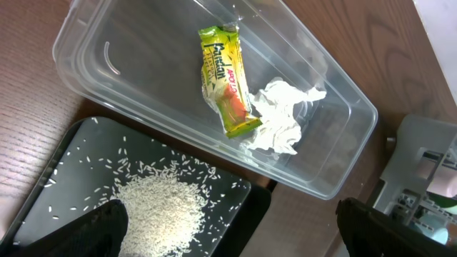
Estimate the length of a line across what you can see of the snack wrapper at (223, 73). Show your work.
Real span ≈ 12.6 cm
Edge pixels: (212, 26), (238, 135)
Span in pixels = √((238 - 212)² + (135 - 26)²) = 112 px
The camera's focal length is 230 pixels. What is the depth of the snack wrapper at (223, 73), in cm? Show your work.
Distance = focal length · real span / span in pixels = 230 · 12.6 / 112 = 25.9 cm
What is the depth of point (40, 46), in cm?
20.1
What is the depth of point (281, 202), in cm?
41.2
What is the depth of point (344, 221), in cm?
9.1
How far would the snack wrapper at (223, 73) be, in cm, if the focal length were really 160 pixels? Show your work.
Distance = focal length · real span / span in pixels = 160 · 12.6 / 112 = 18.0 cm
